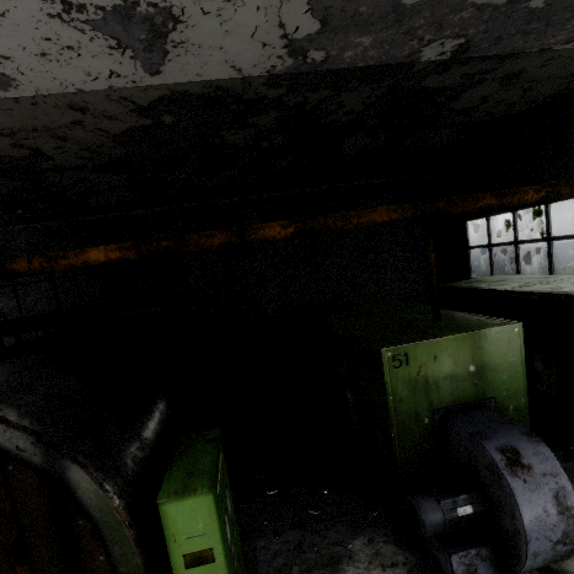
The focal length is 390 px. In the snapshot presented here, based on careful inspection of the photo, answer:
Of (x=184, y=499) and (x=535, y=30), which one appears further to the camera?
(x=535, y=30)

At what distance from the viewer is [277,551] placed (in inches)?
223

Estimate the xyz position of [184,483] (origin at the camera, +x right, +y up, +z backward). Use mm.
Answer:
(-910, -1784, -3415)

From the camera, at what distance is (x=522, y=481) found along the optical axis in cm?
389

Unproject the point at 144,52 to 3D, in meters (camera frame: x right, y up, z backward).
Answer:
(-1.63, 2.67, -4.86)

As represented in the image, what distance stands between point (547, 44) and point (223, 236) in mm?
6441

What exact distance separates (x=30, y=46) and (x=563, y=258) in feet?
61.6

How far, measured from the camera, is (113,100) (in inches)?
233

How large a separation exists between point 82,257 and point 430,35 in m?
5.23

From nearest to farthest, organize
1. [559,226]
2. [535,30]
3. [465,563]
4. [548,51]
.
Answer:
1. [465,563]
2. [535,30]
3. [548,51]
4. [559,226]

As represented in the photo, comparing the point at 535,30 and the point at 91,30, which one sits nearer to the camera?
the point at 91,30

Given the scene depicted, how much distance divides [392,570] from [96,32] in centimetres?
731

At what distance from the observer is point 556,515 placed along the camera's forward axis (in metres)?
3.76

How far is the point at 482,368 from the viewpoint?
17.1 ft

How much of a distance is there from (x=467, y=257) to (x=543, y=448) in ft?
38.5

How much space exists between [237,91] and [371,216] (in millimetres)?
4290

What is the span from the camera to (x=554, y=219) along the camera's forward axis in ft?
73.6

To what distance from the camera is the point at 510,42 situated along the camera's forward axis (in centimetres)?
593

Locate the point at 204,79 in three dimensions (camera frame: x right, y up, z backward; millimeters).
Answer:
(-1111, 2796, -5693)

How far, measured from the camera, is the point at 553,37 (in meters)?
5.97

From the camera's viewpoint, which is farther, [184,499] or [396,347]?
[396,347]

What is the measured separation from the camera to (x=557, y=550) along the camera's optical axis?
377cm

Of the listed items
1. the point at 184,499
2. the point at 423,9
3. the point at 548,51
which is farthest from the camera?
the point at 548,51
